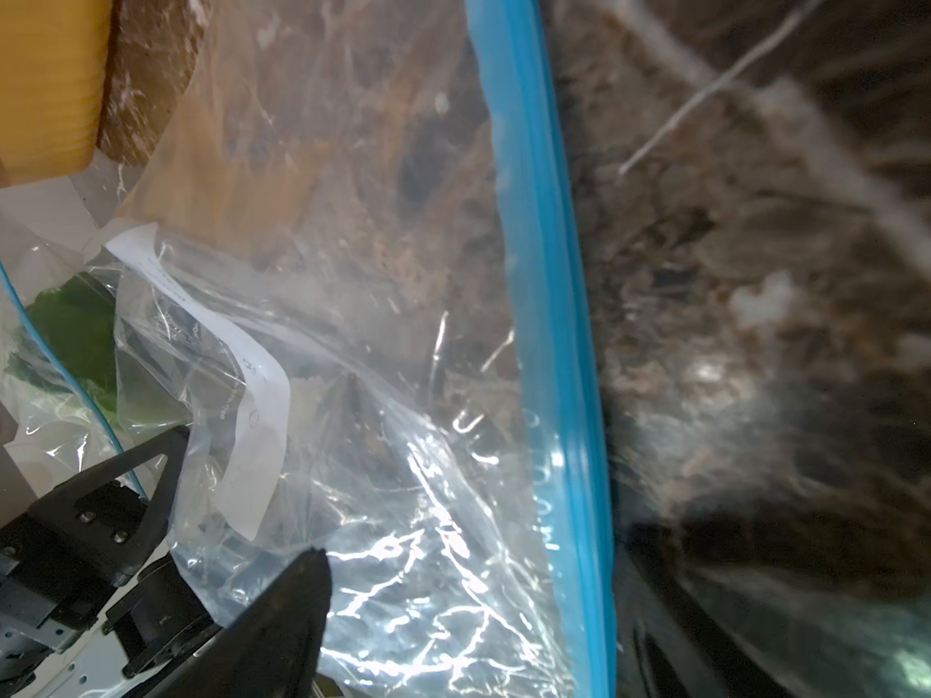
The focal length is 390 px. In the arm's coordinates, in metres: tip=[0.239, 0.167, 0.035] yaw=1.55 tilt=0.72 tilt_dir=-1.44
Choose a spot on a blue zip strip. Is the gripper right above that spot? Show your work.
Blue zip strip: at (571, 374)
Where the gripper would land: (527, 503)
Error right in the image ≈ 0.008 m
Error up in the image ≈ 0.046 m
Image right, in the arm's axes = (cos(yaw), sin(yaw)) = (cos(1.55), sin(1.55)) = (0.021, 1.000)
Image up, in the arm's axes = (-sin(yaw), cos(yaw)) = (-1.000, 0.021)
Move = error right × image right + error up × image up = 0.008 × (0.021, 1.000) + 0.046 × (-1.000, 0.021) = (-0.046, 0.009) m
New position = tip + move = (0.239, 0.167) + (-0.046, 0.009) = (0.193, 0.176) m
Distance to move = √((-0.046)² + 0.009²) = 0.047 m
Lined up (within 0.02 m)? 0.047 ≥ 0.02, so no
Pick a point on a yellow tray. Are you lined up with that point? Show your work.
Yellow tray: at (9, 59)
Where the gripper would land: (527, 503)
Error right in the image ≈ -0.236 m
Error up in the image ≈ 0.100 m
Image right, in the arm's axes = (cos(yaw), sin(yaw)) = (cos(1.55), sin(1.55)) = (0.021, 1.000)
Image up, in the arm's axes = (-sin(yaw), cos(yaw)) = (-1.000, 0.021)
Move = error right × image right + error up × image up = -0.236 × (0.021, 1.000) + 0.100 × (-1.000, 0.021) = (-0.105, -0.234) m
New position = tip + move = (0.239, 0.167) + (-0.105, -0.234) = (0.134, -0.067) m
Distance to move = √((-0.105)² + (-0.234)²) = 0.256 m
Lined up (within 0.02 m)? 0.256 ≥ 0.02, so no
